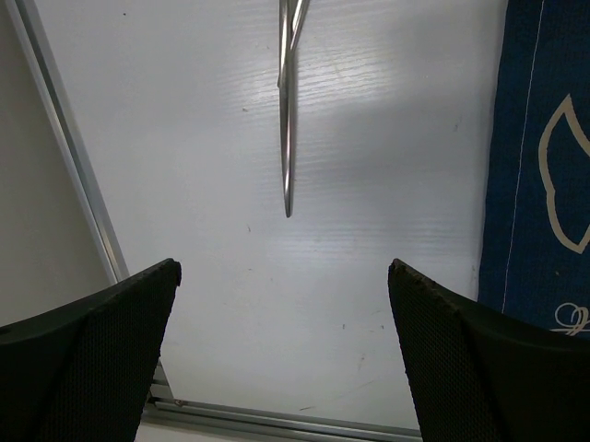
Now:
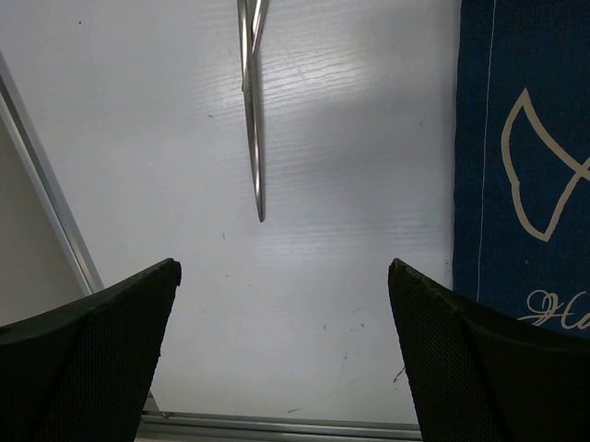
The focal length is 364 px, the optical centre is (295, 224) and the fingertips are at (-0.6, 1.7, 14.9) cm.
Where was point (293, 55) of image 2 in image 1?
[331, 53]
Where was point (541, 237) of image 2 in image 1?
[575, 248]
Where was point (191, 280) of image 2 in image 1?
[213, 272]
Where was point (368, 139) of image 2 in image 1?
[400, 140]
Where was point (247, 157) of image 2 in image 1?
[278, 152]
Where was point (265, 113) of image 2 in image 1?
[299, 110]
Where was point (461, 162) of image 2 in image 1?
[495, 167]
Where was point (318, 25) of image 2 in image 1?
[357, 23]
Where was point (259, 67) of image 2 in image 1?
[296, 63]
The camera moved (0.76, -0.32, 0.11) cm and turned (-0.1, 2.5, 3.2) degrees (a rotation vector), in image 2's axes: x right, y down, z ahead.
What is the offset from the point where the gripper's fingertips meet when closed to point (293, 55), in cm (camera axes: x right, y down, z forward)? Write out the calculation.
In image 1: (331, 53)
Lens distortion: small
With the camera's turn undone = (331, 53) rotated by (0.1, -2.5, -3.2) degrees = (305, 51)
Parallax in x = 305 − 293 = 12 px
Pixels from centre = 305 − 295 = 10 px
Depth = (focal length × move right − pixels from centre × move ahead) ÷ parallax = (364 × 0.76 − 10 × 0.11) ÷ 12 = (276.64 − 1.1) ÷ 12 = 275.54 ÷ 12 = 23.0 cm
Right of the camera = (x − centre x) × depth ÷ focal length = (293 − 295) × 23.0 ÷ 364 = -0.1 cm
Down from the camera = (y − centre y) × depth ÷ focal length = (55 − 224) × 23.0 ÷ 364 = -10.7 cm
Offset = (right, down, depth) − fingertips = (-0.1, -10.7, 23.0) − (-0.6, 1.7, 14.9) = (0.5, -12.4, 8.1) cm
Between the fingers? no
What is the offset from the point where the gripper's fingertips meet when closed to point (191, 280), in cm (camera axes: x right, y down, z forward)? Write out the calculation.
In image 1: (213, 272)
Lens distortion: small
With the camera's turn undone = (213, 272) rotated by (0.1, -2.5, -3.2) degrees = (199, 277)
Parallax in x = 199 − 191 = 8 px, too small to triangulate
Depth by eye ≈ 31.4 cm
Right of the camera = (x − centre x) × depth ÷ focal length = (191 − 295) × 31.4 ÷ 364 = -9.0 cm
Down from the camera = (y − centre y) × depth ÷ focal length = (280 − 224) × 31.4 ÷ 364 = 4.8 cm
Offset = (right, down, depth) − fingertips = (-9.0, 4.8, 31.4) − (-0.6, 1.7, 14.9) = (-8.4, 3.1, 16.5) cm
Between the fingers? no
